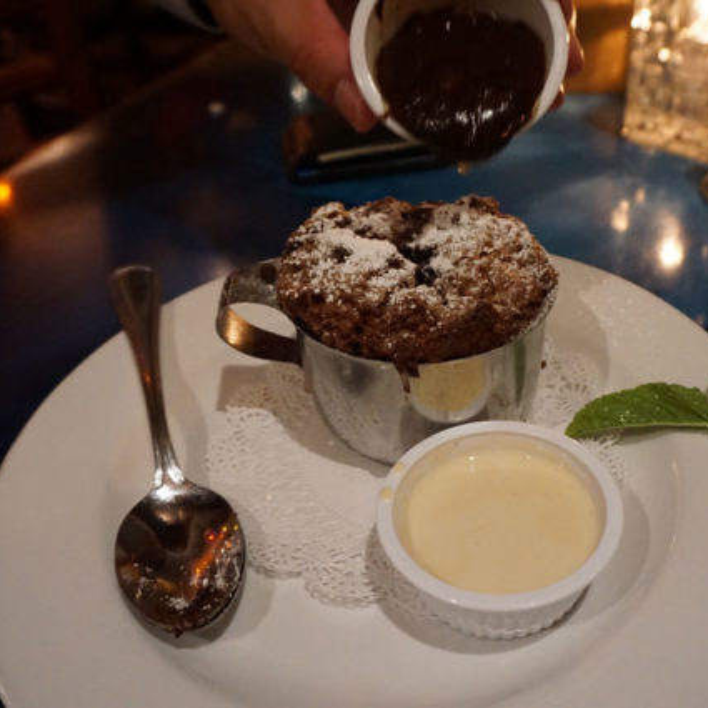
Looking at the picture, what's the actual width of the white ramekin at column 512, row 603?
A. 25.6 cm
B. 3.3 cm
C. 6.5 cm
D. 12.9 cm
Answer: C.
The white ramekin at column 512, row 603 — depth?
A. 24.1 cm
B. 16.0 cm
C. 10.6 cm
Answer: A.
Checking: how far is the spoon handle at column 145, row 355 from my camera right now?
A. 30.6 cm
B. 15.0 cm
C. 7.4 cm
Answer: A.
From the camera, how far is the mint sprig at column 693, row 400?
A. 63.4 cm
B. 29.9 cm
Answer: B.
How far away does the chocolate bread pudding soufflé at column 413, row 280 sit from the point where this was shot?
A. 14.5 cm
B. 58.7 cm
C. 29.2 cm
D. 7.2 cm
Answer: C.
